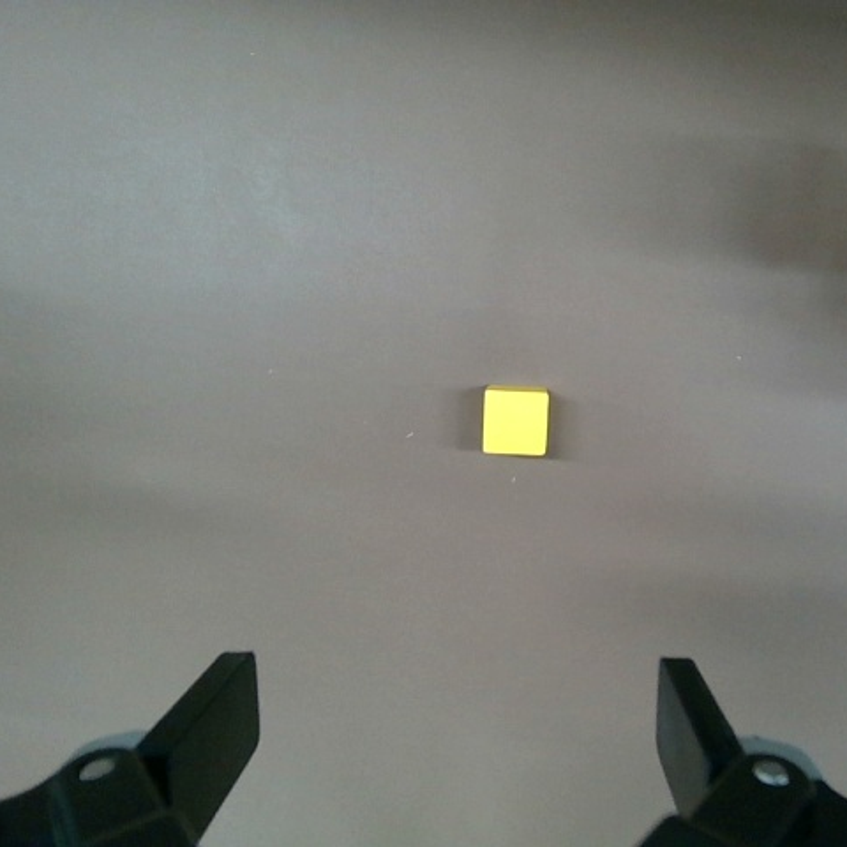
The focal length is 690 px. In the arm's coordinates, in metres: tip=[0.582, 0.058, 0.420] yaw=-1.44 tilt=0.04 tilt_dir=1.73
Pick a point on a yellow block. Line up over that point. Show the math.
Yellow block: at (514, 422)
Where the gripper would land: (508, 446)
Offset right in the picture ≈ 0.004 m
Offset up in the picture ≈ 0.019 m
Picture right, in the arm's axes = (cos(yaw), sin(yaw)) = (cos(-1.44), sin(-1.44)) = (0.130, -0.991)
Picture up, in the arm's axes = (-sin(yaw), cos(yaw)) = (0.991, 0.130)
Move = offset right × picture right + offset up × picture up = 0.004 × (0.130, -0.991) + 0.019 × (0.991, 0.130) = (0.019, -0.001) m
New position = tip + move = (0.582, 0.058) + (0.019, -0.001) = (0.601, 0.057) m
Length of the move = √(0.019² + (-0.001)²) = 0.019 m
Lined up already (within 0.02 m)? 0.019 < 0.02, so yes
